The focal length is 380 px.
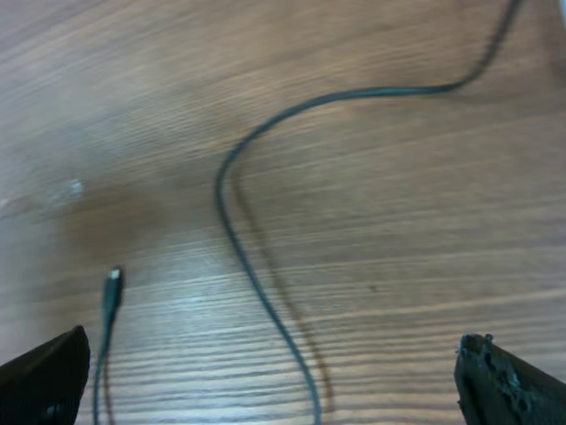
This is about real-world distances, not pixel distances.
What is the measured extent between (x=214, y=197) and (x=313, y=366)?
0.127m

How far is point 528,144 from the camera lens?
0.211 meters

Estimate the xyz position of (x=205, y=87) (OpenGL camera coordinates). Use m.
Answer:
(-0.056, 0.090, -0.276)

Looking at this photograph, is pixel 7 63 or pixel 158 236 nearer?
pixel 158 236

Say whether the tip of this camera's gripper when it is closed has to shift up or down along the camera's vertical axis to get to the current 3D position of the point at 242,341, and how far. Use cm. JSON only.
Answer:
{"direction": "down", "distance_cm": 4.9}

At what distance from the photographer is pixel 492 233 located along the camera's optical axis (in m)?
0.212

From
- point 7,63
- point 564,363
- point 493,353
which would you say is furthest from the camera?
point 7,63

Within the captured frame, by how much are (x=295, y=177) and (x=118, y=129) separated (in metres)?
0.151

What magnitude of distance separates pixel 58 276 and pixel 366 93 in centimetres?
26.8

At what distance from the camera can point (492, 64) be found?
0.725 ft

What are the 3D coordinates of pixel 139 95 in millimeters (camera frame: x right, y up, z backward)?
(-111, 91, -293)

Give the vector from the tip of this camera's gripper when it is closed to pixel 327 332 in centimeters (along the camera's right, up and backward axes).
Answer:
(2.9, -3.8, -13.7)

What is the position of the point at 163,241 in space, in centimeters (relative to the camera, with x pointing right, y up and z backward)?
(-8.6, -2.1, -27.3)

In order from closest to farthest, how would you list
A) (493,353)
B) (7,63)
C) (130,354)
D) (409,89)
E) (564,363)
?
(493,353), (564,363), (409,89), (130,354), (7,63)

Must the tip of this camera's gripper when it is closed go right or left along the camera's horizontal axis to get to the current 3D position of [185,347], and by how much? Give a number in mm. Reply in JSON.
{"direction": "left", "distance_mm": 64}

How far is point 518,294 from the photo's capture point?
20.5 cm

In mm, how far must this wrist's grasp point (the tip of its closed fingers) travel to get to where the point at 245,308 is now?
158

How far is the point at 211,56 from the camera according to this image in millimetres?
277

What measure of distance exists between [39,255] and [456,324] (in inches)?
12.22

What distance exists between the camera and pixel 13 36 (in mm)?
343

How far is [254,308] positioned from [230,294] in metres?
0.019

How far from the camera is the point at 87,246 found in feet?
0.959

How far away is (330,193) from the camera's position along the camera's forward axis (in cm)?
24.1

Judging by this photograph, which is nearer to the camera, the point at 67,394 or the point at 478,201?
the point at 67,394

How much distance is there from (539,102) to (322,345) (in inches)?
7.27

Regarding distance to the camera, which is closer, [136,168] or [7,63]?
[136,168]

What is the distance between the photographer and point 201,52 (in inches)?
11.03
